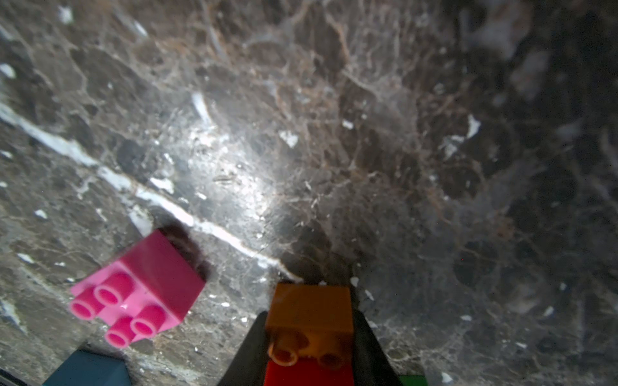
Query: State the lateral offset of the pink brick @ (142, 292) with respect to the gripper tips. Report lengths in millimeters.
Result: 60 mm left.
